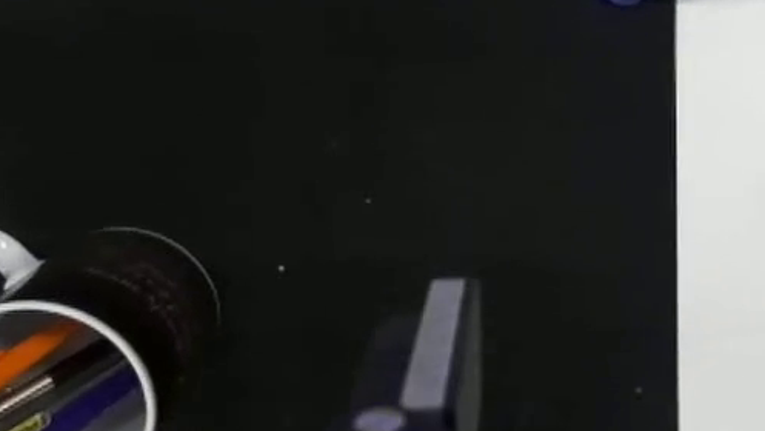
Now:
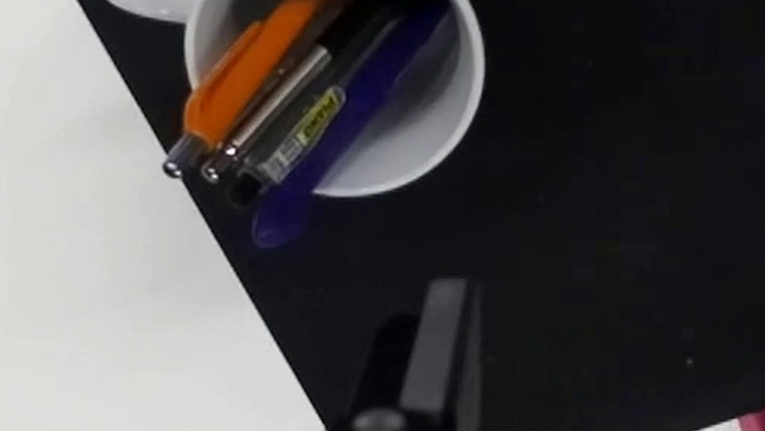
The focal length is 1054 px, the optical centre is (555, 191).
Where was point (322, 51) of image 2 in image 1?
[44, 382]
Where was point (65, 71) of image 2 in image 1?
out of view
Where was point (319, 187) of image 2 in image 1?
out of view
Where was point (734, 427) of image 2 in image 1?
out of view
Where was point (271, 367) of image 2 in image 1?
out of view
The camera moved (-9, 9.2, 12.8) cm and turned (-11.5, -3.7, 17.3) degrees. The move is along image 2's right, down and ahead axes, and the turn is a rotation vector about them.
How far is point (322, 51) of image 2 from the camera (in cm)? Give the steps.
In image 1: (44, 382)
Lens distortion: small
With the camera's turn undone = (44, 382) rotated by (11.5, 3.7, -17.3) degrees = (182, 294)
Shift in y = 294 − 51 = 243 px
Pixels from centre = 294 − 191 = 103 px
Depth = (focal length × move down − pixels from centre × move ahead) ÷ shift = (1054 × 9.2 − 103 × 12.8) ÷ 243 = (9696.8 − 1318.4) ÷ 243 = 8378.4 ÷ 243 = 34.5 cm
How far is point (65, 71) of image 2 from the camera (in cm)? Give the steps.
In image 1: out of view, so can't triangulate
Estimated depth ≈ 41.3 cm
